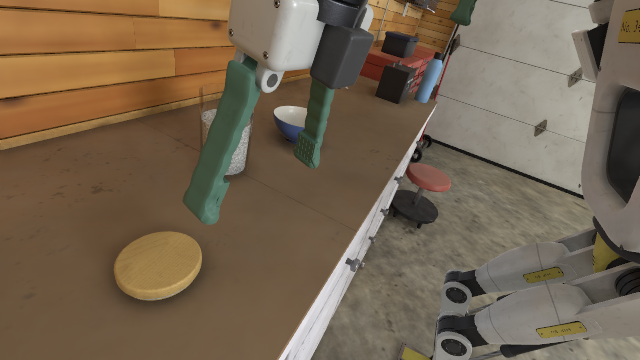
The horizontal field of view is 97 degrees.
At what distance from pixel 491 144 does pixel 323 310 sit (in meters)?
3.481

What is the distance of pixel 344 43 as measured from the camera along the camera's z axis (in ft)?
0.553

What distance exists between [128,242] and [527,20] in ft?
12.345

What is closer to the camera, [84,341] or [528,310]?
[84,341]

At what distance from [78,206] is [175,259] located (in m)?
0.209

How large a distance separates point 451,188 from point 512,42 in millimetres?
1687

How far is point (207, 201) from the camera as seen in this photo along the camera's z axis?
0.704 ft

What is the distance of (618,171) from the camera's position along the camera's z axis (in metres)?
0.666

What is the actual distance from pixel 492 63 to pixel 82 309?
3.782 m

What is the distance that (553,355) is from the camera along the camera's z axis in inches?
57.43

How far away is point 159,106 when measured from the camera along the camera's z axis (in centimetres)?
76.3

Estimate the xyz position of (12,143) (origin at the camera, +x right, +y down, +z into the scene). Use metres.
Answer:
(-0.565, -0.067, 0.524)

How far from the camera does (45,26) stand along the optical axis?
49.7cm

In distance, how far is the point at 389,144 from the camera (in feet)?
3.062

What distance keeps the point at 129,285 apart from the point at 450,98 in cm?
374.4

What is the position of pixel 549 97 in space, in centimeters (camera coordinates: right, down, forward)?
(241.5, -86.8, 300.1)

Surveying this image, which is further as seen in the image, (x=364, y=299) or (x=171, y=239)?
(x=364, y=299)

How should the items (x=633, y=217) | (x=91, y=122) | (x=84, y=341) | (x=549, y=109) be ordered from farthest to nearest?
(x=549, y=109) > (x=91, y=122) > (x=633, y=217) > (x=84, y=341)

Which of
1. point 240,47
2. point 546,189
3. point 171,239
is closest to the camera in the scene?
point 240,47

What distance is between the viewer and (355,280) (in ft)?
5.178

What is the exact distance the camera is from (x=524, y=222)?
2.512 meters

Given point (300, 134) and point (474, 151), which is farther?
point (474, 151)

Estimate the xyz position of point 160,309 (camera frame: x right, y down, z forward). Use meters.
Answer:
(-0.192, 0.156, 0.343)
